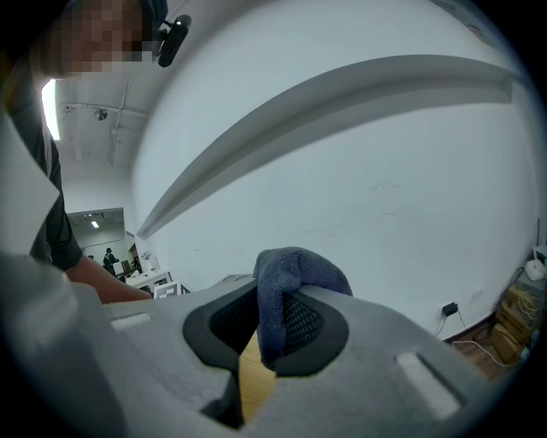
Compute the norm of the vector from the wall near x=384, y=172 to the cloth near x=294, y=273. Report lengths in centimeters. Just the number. 53.1
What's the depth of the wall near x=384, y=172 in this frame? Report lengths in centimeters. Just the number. 36.7
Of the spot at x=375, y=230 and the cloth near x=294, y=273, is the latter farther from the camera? No.
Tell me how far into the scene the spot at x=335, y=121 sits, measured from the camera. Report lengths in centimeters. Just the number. 42.3
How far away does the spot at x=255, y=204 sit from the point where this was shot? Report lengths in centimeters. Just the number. 64.3
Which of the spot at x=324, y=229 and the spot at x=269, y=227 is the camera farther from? spot at x=269, y=227
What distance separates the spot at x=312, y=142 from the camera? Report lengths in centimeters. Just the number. 48.0
